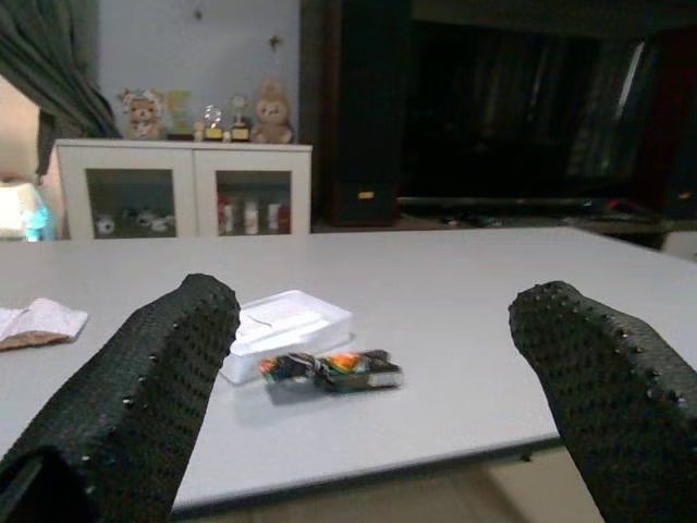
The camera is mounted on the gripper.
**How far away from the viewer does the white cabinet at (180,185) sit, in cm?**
~124.9cm.

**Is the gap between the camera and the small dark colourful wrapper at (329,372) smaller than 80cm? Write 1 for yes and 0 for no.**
1

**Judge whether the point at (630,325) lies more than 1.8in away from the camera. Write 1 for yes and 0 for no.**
1

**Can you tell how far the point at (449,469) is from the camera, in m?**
~0.308m.

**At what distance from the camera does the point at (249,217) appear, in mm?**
~1343mm.

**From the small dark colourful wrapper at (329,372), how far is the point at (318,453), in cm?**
~7.4cm.

